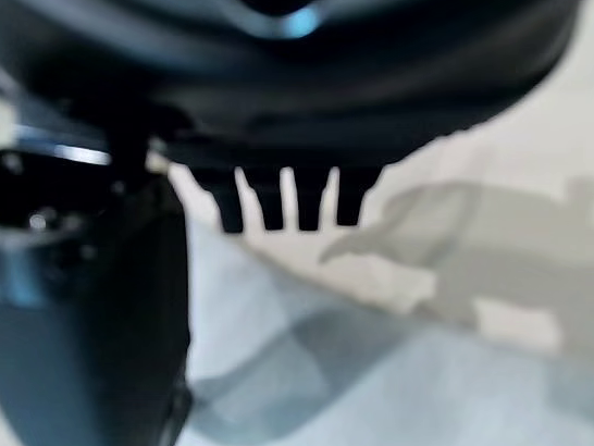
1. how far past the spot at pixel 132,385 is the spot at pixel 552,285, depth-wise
Measured from the camera, the spot at pixel 552,285 sits behind the spot at pixel 132,385 by 3.1 inches.
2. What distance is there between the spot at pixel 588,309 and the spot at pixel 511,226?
As the crow flies, the spot at pixel 588,309 to the spot at pixel 511,226 is 2.0 inches.
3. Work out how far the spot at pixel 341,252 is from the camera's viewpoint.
In camera coordinates, the spot at pixel 341,252 has a depth of 9.4 inches.
